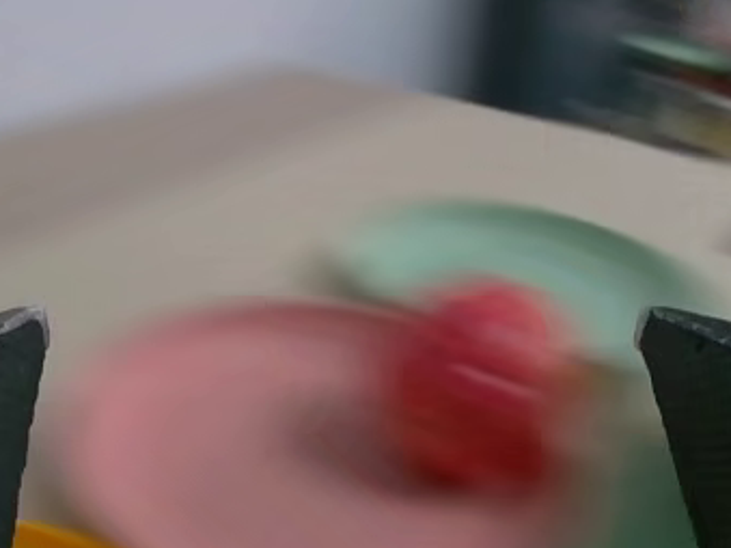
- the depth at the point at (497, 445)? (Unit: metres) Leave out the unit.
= 0.310
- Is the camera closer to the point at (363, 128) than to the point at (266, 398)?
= No.
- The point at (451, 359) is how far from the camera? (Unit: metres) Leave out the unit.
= 0.303
